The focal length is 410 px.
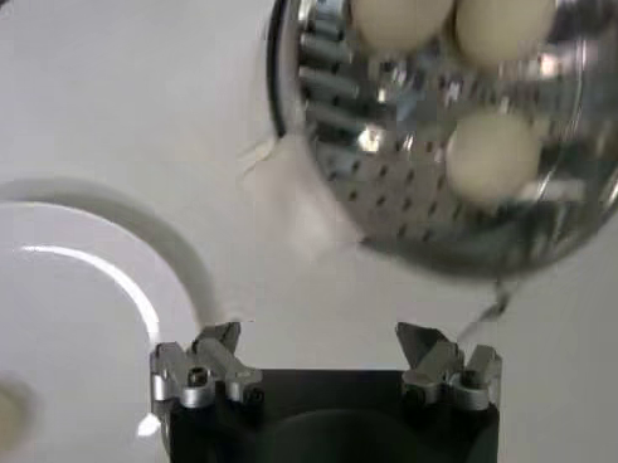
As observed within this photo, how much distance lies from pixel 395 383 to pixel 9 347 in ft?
1.38

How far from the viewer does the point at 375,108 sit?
332 mm

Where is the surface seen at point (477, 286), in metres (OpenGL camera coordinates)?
(0.229, -0.074, -0.564)

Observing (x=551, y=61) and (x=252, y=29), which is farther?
(x=252, y=29)

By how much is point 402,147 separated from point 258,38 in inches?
8.20

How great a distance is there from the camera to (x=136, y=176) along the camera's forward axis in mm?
420

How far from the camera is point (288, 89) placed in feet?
0.93

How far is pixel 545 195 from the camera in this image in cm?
35.2

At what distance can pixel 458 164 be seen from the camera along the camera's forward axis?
341 millimetres

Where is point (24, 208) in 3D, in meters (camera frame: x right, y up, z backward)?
(-0.266, 0.022, -0.377)

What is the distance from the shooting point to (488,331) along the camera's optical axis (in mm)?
573

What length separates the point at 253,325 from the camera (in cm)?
48.1

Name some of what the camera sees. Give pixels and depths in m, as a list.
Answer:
- plate (30,316): 0.408 m
- steamer (395,170): 0.343 m

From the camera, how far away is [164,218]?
43.4 centimetres

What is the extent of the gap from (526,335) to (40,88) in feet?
2.21

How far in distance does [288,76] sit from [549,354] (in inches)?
22.86

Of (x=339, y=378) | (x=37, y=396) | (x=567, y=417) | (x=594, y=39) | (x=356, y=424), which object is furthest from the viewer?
(x=567, y=417)
